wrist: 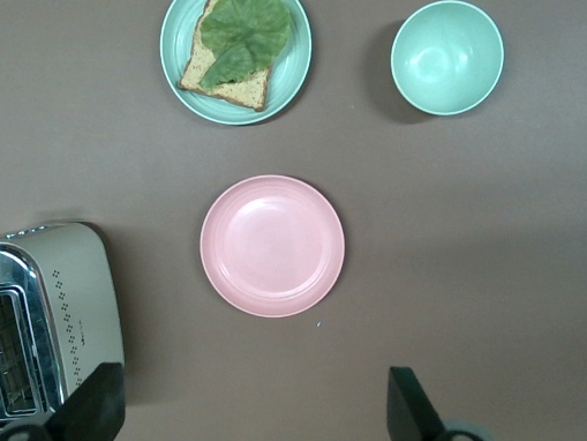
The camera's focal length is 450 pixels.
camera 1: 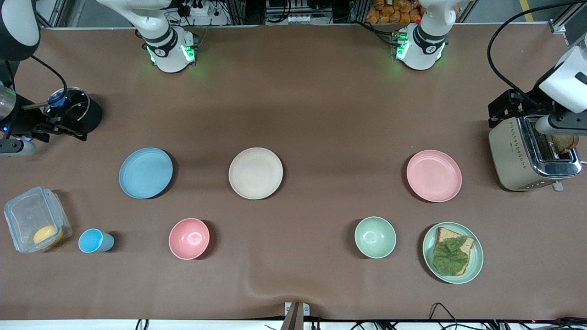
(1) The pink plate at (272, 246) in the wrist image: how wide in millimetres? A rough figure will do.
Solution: That'd be about 203 millimetres.
